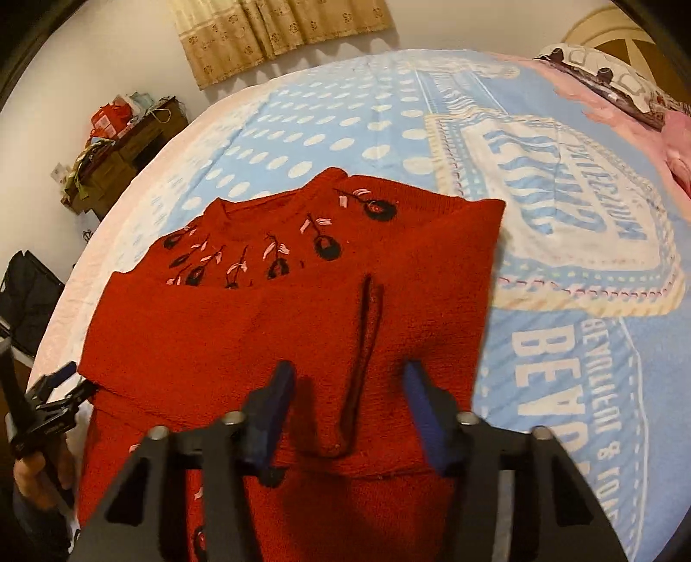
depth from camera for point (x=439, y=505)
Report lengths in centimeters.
9.1 cm
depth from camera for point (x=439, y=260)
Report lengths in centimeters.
14.7 cm
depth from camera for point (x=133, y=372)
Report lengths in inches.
6.6 in
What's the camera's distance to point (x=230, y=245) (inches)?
9.2 in
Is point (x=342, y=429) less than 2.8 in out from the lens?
No
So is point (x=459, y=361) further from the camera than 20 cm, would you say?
No
